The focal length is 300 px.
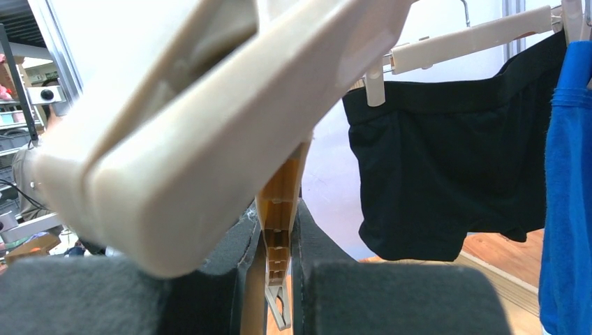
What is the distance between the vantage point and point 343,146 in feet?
2.484

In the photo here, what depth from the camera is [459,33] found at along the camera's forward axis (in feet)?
1.078

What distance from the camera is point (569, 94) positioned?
15.1 centimetres

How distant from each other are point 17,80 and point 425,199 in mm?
758

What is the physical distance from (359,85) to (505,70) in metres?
0.152

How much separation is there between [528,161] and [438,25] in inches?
18.82

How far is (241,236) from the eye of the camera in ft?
0.309

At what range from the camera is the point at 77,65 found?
70.5 cm

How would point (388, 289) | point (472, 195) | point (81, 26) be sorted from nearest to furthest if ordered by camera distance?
point (388, 289)
point (472, 195)
point (81, 26)

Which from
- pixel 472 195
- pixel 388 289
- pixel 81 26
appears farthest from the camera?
pixel 81 26

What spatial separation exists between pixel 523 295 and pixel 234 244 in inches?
25.39

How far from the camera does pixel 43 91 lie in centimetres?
67.6

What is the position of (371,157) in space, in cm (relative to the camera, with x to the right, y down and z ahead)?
(9.7, -1.0, 37.2)

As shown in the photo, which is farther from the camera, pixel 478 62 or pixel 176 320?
pixel 478 62

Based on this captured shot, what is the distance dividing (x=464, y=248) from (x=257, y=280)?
80.2cm

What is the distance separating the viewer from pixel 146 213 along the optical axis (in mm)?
41

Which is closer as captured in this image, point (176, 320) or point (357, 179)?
point (176, 320)

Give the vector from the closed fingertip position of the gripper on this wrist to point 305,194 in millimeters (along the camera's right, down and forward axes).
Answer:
(38, 55, 638)

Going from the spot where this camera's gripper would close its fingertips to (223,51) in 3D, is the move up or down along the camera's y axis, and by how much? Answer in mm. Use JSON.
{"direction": "up", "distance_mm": 40}

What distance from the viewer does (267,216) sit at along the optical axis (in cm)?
9.8

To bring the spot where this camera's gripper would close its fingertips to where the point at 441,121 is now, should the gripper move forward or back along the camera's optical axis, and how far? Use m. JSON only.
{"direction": "forward", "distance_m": 0.196}

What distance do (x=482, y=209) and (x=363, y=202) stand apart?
0.498 ft

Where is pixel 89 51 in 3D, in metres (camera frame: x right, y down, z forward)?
(-0.480, -0.268, 0.698)

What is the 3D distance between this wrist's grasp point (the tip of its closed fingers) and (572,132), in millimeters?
155

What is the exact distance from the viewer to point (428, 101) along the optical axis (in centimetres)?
33.7

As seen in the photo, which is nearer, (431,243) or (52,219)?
(431,243)

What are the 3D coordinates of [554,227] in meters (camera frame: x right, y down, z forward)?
(0.139, 0.033, 0.158)
